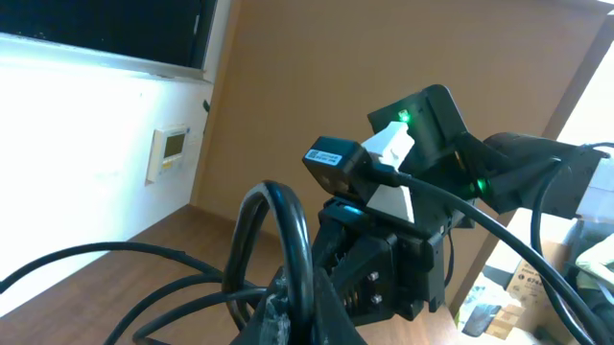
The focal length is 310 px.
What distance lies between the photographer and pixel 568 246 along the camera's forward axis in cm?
229.8

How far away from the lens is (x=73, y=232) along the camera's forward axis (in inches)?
21.10

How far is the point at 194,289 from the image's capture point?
622 millimetres

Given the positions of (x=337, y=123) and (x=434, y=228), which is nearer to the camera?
(x=434, y=228)

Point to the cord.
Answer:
(294, 244)

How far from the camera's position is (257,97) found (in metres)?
0.86

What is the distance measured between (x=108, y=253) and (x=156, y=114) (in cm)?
30.9

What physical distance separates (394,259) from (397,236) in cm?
1.6

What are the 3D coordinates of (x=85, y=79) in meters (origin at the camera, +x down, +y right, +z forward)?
(-0.141, -0.331, 0.460)

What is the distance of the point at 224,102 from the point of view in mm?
882

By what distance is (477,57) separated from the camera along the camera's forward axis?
2.434 ft

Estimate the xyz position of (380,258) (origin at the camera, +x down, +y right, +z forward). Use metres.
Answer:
(0.057, 0.048, 0.207)

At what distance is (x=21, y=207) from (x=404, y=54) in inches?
31.47

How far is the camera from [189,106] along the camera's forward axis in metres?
0.78

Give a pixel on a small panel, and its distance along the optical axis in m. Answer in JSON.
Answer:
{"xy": [174, 149], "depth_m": 0.743}

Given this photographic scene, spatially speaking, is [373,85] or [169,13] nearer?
[169,13]

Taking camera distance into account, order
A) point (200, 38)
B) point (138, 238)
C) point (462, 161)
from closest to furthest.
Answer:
1. point (462, 161)
2. point (138, 238)
3. point (200, 38)

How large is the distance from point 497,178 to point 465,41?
63.4 centimetres

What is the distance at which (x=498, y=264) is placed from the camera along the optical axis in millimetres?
2492
